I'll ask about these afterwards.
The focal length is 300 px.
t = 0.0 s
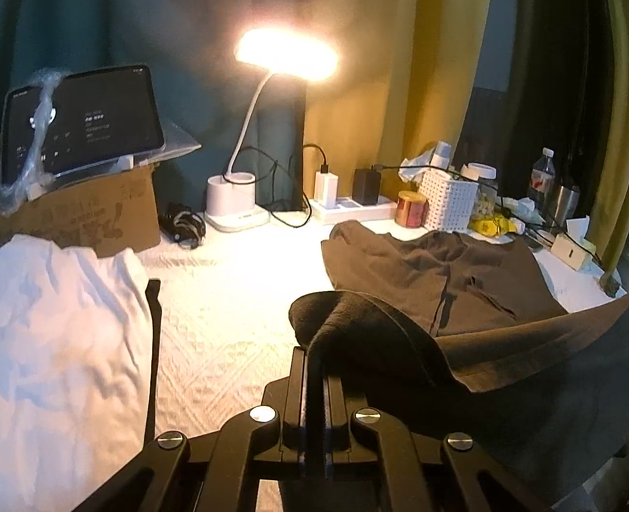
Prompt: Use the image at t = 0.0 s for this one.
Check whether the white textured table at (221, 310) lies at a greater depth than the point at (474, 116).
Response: nope

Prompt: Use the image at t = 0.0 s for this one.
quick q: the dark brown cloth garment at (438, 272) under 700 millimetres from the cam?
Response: yep

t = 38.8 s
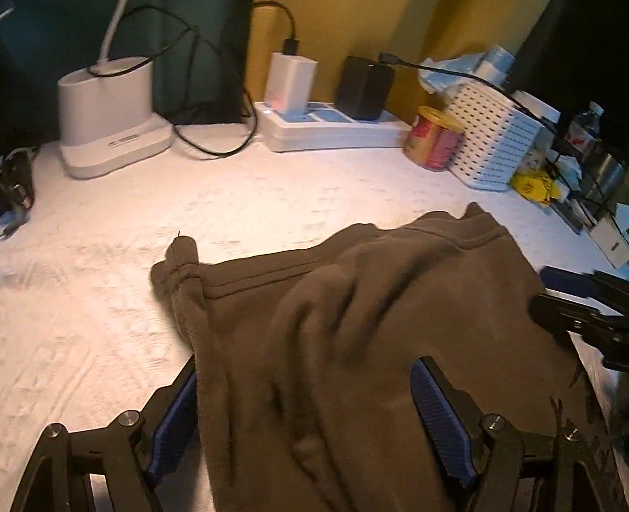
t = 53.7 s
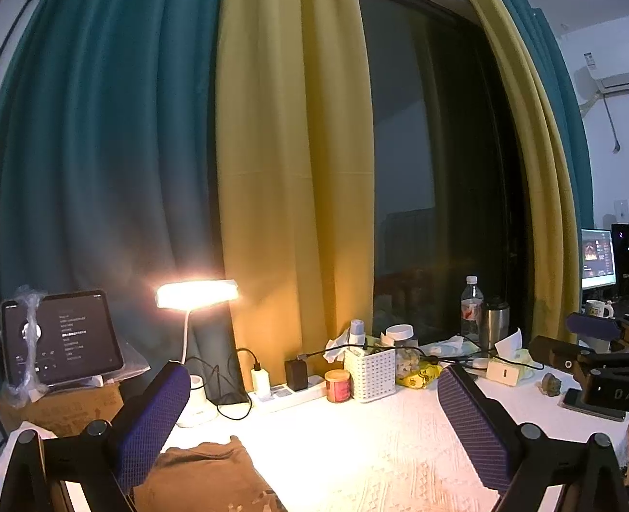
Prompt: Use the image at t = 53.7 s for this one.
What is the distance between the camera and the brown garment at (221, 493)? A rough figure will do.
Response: 302 millimetres

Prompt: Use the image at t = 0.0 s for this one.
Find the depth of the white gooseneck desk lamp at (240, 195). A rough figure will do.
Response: 501 millimetres

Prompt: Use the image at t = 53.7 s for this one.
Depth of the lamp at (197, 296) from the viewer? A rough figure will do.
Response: 472 millimetres

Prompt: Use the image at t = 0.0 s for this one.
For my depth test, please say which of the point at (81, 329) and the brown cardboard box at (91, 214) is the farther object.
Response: the brown cardboard box at (91, 214)

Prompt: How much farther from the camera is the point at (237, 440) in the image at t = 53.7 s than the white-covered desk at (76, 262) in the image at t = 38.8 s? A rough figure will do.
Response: 306 millimetres

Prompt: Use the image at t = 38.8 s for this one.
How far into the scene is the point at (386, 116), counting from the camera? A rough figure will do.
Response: 332 millimetres

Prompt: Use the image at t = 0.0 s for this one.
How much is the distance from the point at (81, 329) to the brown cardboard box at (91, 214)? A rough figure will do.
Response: 166 millimetres

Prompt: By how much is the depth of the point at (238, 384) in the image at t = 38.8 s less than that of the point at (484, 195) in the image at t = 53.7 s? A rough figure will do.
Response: 966 millimetres

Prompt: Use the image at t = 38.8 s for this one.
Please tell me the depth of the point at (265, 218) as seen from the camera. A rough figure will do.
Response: 188 millimetres

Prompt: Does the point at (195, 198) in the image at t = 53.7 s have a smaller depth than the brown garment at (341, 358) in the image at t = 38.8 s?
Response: nope

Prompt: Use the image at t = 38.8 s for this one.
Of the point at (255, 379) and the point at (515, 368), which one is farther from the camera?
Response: the point at (515, 368)

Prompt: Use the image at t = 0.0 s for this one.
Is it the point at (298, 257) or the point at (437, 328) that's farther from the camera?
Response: the point at (298, 257)

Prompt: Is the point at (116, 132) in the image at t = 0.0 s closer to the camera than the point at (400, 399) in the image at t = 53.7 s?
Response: yep

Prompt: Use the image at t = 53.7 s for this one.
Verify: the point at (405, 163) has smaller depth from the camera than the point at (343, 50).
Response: nope

